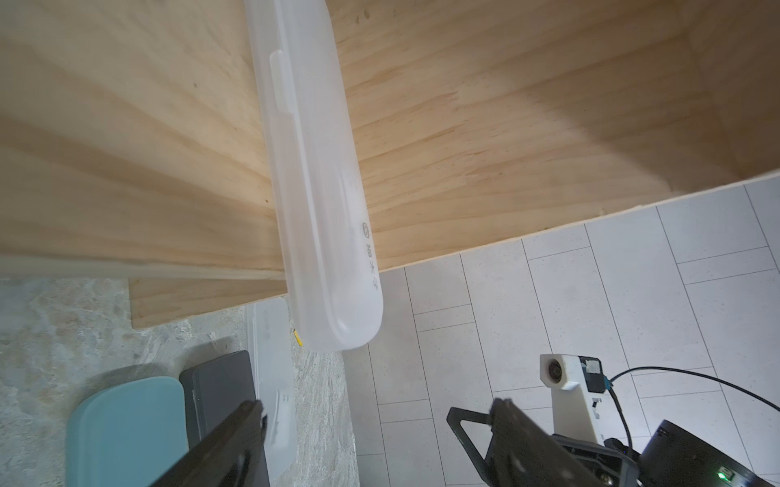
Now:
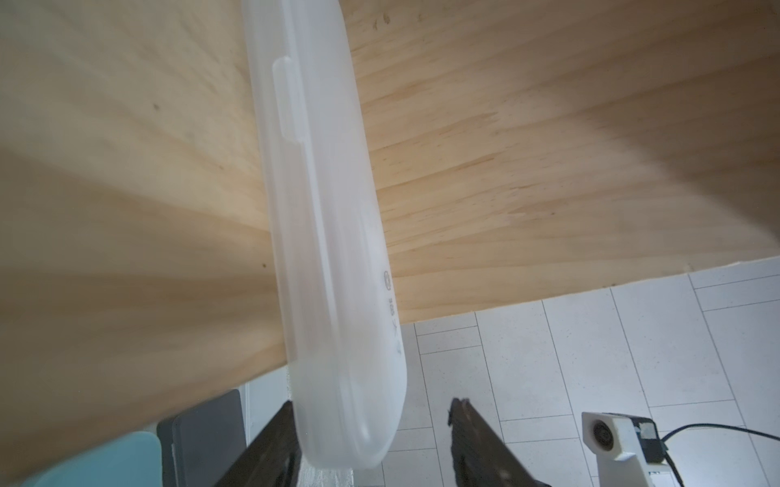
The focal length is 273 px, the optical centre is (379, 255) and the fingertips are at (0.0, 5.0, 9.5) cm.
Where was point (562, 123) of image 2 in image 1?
[508, 99]
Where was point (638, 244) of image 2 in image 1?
[561, 192]
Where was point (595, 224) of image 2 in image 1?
[531, 179]
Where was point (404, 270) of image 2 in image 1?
[382, 226]
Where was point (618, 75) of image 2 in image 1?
[551, 58]
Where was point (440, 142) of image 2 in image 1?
[411, 119]
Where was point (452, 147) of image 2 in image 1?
[421, 122]
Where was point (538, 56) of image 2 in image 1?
[489, 44]
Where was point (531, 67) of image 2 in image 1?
[483, 53]
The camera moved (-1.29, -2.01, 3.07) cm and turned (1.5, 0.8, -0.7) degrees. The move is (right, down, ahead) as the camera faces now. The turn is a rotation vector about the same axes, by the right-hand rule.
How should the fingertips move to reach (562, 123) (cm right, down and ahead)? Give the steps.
In image 1: (508, 99)
Lens distortion: small
With the camera's turn undone = (508, 99) rotated by (-1.5, -0.8, 0.7) degrees = (503, 111)
Disparity in x = 503 - 562 = -59 px
Pixels from centre = 503 - 379 = 124 px
Depth = (focal length * move right - pixels from centre * move ahead) / disparity = (273 * (-1.29) - 124 * 3.07) / (-59) = (-352.17 - 380.68) / (-59) = -732.85 / (-59) = 12.4 cm
Right of the camera ≈ 8.3 cm
Down from the camera ≈ -5.7 cm
Offset = (right, down, depth) - fingertips = (8.3, -5.7, 12.4) - (0.0, 5.0, 9.5) = (8.3, -10.7, 2.9) cm
Is that point where the fingertips would close? no
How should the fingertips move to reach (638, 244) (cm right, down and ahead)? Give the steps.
In image 1: (561, 192)
Lens distortion: small
With the camera's turn undone = (561, 192) rotated by (-1.5, -0.8, 0.7) degrees = (555, 202)
Disparity in x = 555 - 638 = -83 px
Pixels from centre = 555 - 379 = 176 px
Depth = (focal length * move right - pixels from centre * move ahead) / disparity = (273 * (-1.29) - 176 * 3.07) / (-83) = (-352.17 - 540.32) / (-83) = -892.49 / (-83) = 10.8 cm
Right of the camera = (x - centre x) * depth / focal length = (638 - 379) * 10.8 / 273 = 10.2 cm
Down from the camera = (y - centre y) * depth / focal length = (244 - 255) * 10.8 / 273 = -0.4 cm
Offset = (right, down, depth) - fingertips = (10.2, -0.4, 10.8) - (0.0, 5.0, 9.5) = (10.2, -5.4, 1.3) cm
Is that point where the fingertips would close? no
